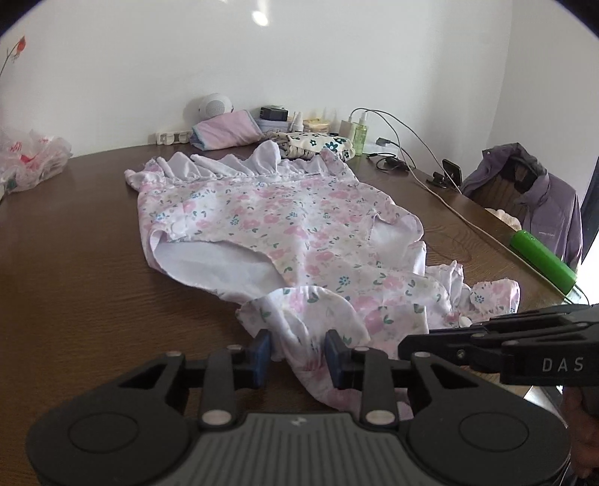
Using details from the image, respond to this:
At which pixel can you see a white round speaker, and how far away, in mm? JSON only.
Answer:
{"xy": [213, 108], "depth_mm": 570}

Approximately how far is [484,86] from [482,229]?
3.370ft

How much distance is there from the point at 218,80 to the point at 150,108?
192 mm

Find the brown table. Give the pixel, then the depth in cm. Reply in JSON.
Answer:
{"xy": [75, 262], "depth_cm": 21.2}

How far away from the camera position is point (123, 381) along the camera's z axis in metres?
0.073

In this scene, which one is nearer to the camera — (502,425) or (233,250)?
(502,425)

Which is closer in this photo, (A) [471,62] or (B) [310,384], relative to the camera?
(B) [310,384]

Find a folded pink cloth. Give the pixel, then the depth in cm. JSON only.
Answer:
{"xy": [228, 128], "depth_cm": 58.2}

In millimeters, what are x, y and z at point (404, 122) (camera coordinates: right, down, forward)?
(387, -553, 868)

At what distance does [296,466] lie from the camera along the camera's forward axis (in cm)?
4.4

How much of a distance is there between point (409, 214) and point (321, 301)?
24.9 centimetres

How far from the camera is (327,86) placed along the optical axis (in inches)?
27.55

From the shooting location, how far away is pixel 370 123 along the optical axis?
0.827 m

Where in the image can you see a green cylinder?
(543, 263)

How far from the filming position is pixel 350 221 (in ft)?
1.141

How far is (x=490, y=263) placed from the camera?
1.116ft

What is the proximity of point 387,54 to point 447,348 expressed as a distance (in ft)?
3.141

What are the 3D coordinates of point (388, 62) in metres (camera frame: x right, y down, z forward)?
(0.295, -0.695, 0.697)

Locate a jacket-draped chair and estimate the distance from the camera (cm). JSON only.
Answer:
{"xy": [531, 194], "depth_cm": 67.6}

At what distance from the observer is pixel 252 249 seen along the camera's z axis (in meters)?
0.255

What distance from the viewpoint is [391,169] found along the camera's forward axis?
656 mm

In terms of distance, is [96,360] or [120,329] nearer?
[96,360]

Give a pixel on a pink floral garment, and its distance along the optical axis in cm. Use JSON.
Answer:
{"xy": [285, 224], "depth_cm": 28.8}
